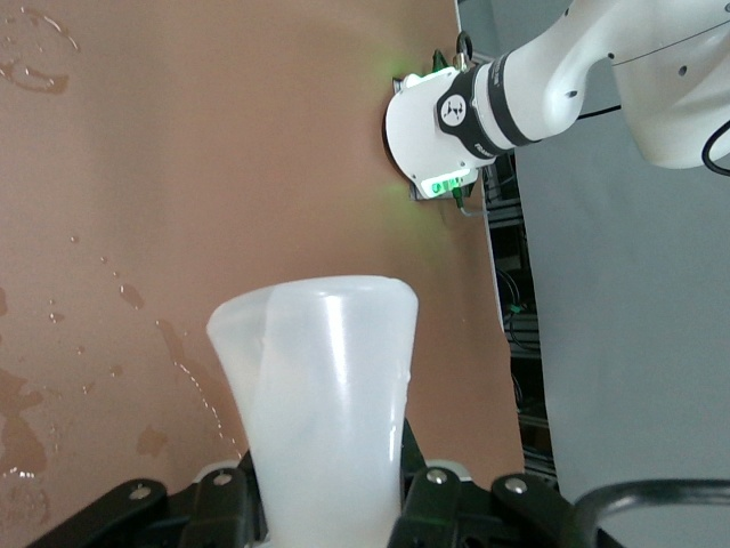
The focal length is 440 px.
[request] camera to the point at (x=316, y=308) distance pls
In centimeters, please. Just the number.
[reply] 11.4
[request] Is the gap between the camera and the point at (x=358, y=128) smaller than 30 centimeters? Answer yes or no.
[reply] No.
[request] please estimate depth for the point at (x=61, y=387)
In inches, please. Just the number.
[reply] 14.2
